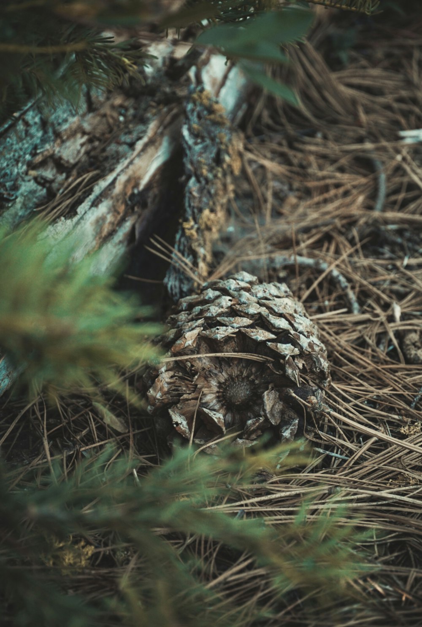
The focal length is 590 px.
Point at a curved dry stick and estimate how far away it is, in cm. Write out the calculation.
Pixel: (323, 269)
Edges: (277, 255), (360, 307)
Size in pixels = √((360 - 277)² + (307 - 255)²) = 98 px
Real size ≈ 4.8 cm
Distance = focal length · real size / size in pixels = 590 · 4.8 / 98 = 28.9 cm
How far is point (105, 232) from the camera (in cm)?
25.7
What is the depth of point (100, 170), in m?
0.262
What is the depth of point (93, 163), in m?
0.268
